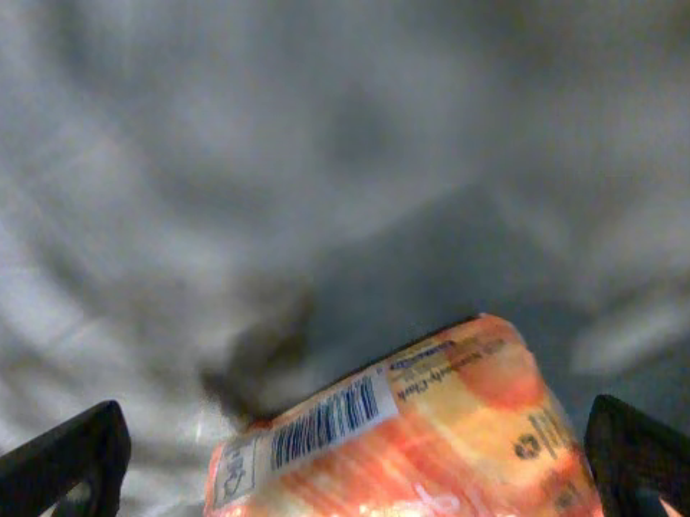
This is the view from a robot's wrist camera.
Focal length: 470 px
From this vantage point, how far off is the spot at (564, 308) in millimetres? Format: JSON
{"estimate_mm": 102}
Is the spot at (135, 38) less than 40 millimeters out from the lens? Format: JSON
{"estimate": false}
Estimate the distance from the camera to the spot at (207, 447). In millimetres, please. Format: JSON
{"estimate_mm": 116}
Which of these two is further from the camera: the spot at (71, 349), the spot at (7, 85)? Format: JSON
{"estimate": "spot at (71, 349)"}
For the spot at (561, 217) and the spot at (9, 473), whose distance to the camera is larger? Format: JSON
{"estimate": "spot at (561, 217)"}
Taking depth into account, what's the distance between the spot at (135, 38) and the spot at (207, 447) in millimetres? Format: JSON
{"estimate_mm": 92}
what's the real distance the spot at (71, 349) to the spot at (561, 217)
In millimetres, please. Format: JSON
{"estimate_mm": 111}
